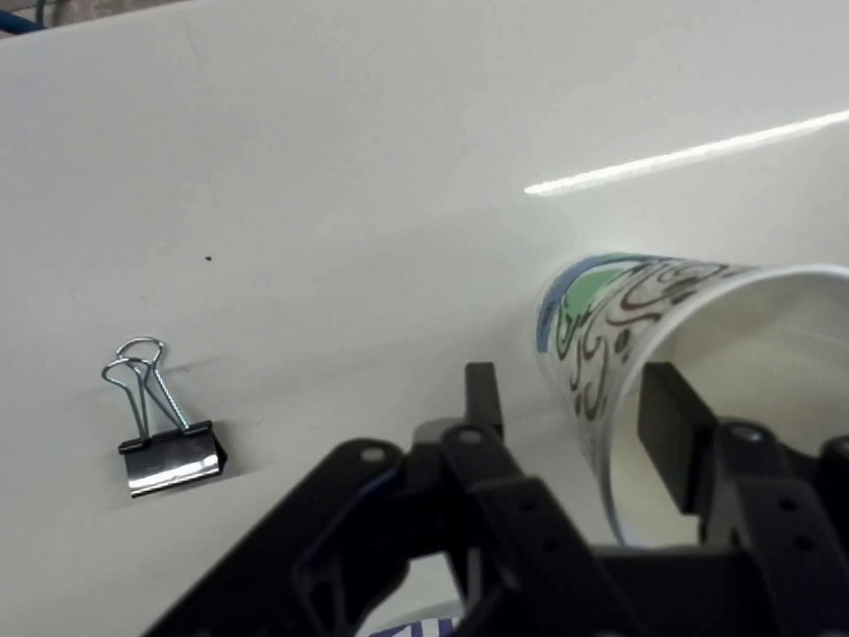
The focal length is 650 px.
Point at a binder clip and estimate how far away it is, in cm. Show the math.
Location: (179, 456)
Edges: (140, 337), (181, 484)
Apparent size = √((181 - 140)² + (484 - 337)²) = 153 px
Physical size ≈ 5.6 cm
Distance from the camera = focal length · physical size / apparent size = 650 · 5.6 / 153 = 23.8 cm
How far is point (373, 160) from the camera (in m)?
0.233
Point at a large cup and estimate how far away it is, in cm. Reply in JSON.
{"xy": [795, 343], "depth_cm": 18.2}
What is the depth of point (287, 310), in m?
0.242
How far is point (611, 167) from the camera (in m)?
0.247
